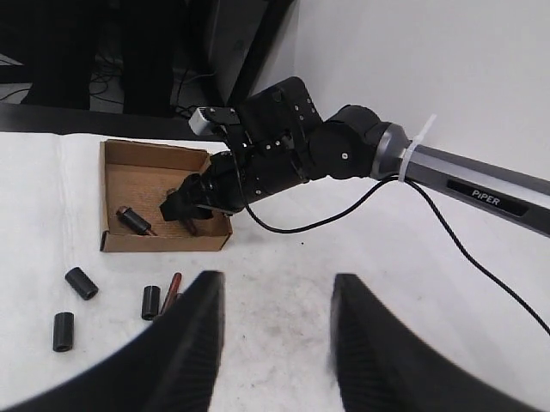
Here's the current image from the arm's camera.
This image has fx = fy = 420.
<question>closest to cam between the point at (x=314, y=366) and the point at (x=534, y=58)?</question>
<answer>Comparing how far the point at (x=314, y=366) and the point at (x=534, y=58) are from the camera, the nearer is the point at (x=314, y=366).</answer>
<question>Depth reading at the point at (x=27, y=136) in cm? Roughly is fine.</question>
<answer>The distance between the lens and the point at (x=27, y=136) is 57 centimeters.</answer>
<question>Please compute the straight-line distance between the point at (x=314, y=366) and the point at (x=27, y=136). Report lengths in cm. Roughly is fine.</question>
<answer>Going straight from the point at (x=314, y=366) to the point at (x=27, y=136) covers 47 centimeters.</answer>
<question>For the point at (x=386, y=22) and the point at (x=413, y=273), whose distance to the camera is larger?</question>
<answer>Between the point at (x=386, y=22) and the point at (x=413, y=273), the object deeper in the scene is the point at (x=386, y=22).</answer>
